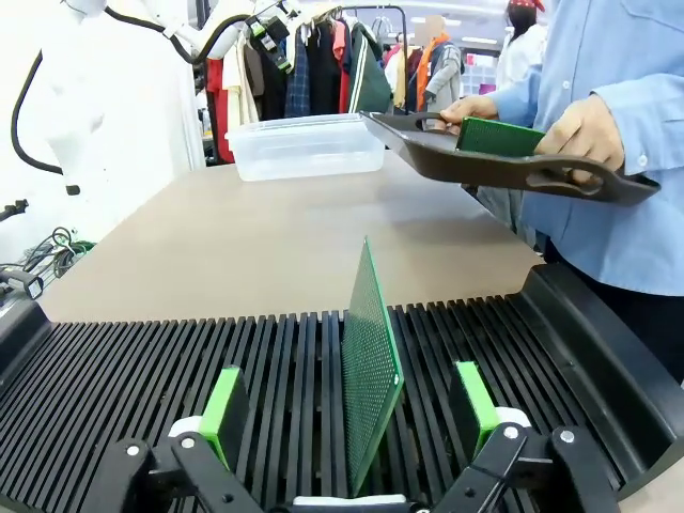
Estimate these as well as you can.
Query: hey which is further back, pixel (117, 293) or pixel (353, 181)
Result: It would be pixel (353, 181).
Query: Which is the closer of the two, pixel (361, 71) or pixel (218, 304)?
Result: Pixel (218, 304) is closer.
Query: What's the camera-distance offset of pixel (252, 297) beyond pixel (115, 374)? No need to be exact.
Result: by 12 cm
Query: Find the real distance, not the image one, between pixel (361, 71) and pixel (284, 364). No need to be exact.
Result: About 174 cm, straight-line.
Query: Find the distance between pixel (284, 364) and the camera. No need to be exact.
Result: Roughly 23 cm.
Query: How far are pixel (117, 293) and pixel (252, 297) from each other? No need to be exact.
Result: Around 16 cm.
